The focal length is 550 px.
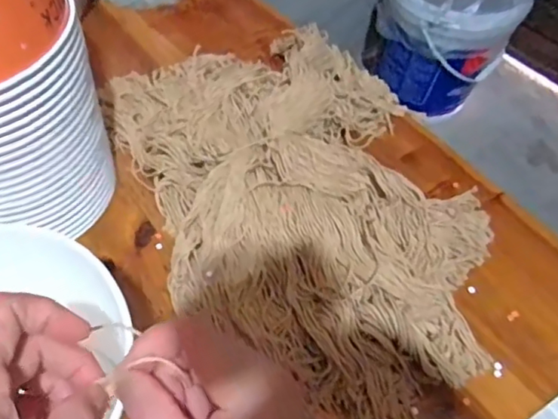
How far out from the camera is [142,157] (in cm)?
52.0

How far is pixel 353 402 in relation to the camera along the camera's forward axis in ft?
1.28

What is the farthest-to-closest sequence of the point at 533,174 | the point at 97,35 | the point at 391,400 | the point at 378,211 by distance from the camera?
the point at 533,174, the point at 97,35, the point at 378,211, the point at 391,400

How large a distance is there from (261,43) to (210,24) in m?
0.08

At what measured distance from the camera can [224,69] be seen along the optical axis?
0.57 meters

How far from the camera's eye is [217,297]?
42.4cm

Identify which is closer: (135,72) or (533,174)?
(135,72)

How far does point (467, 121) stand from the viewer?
156.2 cm

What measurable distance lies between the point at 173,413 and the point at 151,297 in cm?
21.1

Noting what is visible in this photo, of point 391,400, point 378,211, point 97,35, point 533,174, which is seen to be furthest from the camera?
point 533,174

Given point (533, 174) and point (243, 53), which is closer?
point (243, 53)

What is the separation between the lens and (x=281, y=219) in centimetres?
44.7

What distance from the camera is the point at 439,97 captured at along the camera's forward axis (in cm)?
151.9

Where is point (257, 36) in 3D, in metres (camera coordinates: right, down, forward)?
(-0.027, -0.201, 0.649)

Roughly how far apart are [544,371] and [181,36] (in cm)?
50.4

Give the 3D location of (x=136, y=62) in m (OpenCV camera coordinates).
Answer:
(-0.163, -0.167, 0.611)

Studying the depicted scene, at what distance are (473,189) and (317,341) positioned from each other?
22.3cm

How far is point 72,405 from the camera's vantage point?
8.72 inches

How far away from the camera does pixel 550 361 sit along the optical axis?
1.416ft

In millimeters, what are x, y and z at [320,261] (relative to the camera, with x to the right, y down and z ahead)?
(30, 40, 431)

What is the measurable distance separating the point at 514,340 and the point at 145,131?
36.2cm

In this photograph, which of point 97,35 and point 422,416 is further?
point 97,35

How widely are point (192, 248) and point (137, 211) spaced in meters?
0.09
